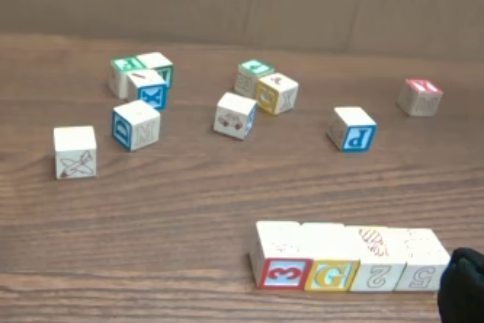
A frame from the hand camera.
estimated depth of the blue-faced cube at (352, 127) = 43.2 centimetres
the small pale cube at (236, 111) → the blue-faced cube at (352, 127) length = 10.8 centimetres
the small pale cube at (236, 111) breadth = 3.5 centimetres
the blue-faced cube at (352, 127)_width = 4.4 centimetres
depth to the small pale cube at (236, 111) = 43.3 centimetres
